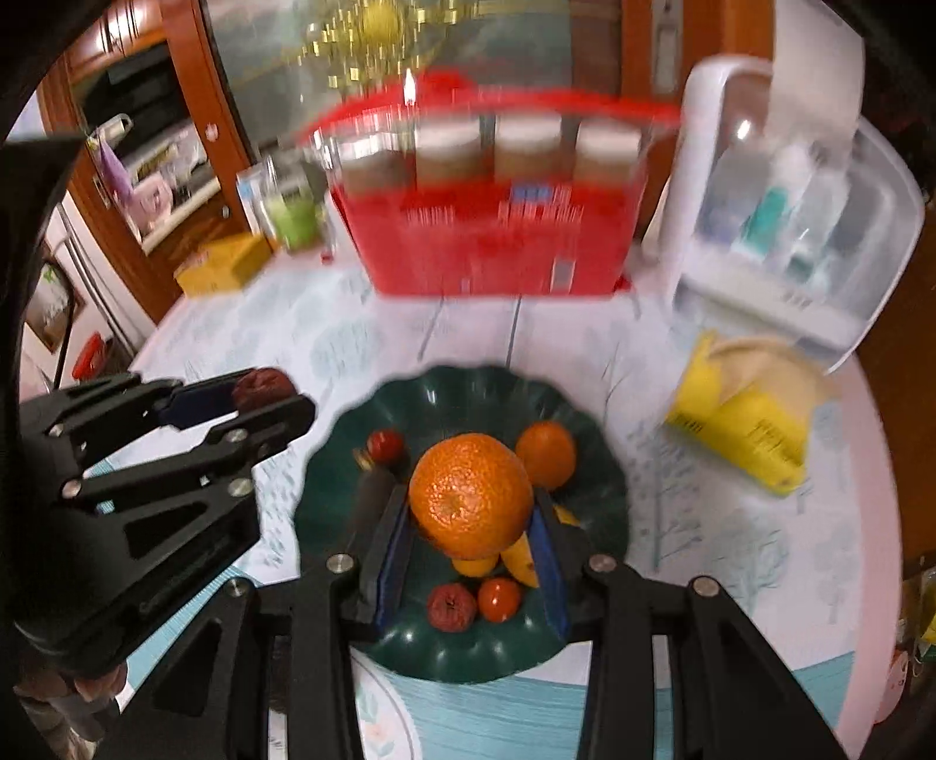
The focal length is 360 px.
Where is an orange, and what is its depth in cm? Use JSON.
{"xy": [469, 486], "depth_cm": 10.2}
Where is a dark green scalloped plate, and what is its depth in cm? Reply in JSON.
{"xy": [437, 404], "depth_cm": 29.4}
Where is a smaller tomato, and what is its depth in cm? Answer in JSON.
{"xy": [498, 594], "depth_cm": 19.5}
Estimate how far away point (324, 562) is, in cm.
7.7
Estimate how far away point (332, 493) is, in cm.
25.7
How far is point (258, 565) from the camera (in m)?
0.240
